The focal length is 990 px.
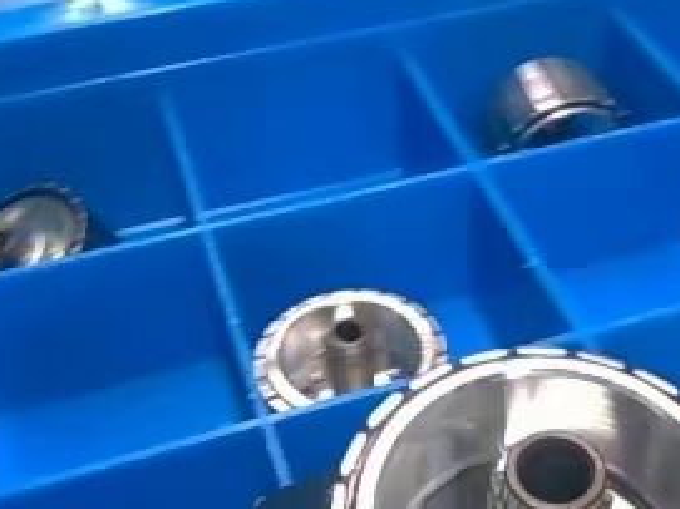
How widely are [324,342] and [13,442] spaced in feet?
0.201

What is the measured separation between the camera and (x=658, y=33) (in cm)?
23.1

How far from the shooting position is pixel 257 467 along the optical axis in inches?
5.78

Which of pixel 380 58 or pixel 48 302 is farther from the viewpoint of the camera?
pixel 380 58

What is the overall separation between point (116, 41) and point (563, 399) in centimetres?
13.8

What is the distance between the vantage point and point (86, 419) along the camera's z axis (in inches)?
7.40

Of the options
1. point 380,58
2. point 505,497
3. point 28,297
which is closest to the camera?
point 505,497

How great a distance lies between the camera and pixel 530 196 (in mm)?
195

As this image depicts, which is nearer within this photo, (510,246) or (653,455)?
(653,455)

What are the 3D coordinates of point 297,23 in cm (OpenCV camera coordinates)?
(-0.8, -4.6, 20.9)

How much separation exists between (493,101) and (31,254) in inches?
3.99

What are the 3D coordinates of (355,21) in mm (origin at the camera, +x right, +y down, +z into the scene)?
(3, -47, 212)

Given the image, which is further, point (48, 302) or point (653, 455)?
point (48, 302)

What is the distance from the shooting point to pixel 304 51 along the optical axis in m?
0.211

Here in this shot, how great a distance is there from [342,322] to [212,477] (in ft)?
0.135

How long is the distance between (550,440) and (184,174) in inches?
5.20

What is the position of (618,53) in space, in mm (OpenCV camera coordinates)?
(62, -45, 226)

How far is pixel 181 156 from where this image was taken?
203 mm

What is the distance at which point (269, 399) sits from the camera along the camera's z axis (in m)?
0.165

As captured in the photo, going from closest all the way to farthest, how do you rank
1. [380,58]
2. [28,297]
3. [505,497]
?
[505,497] < [28,297] < [380,58]

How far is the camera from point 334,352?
0.172 m

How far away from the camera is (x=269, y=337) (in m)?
0.172

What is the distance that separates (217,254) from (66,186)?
1.91 inches
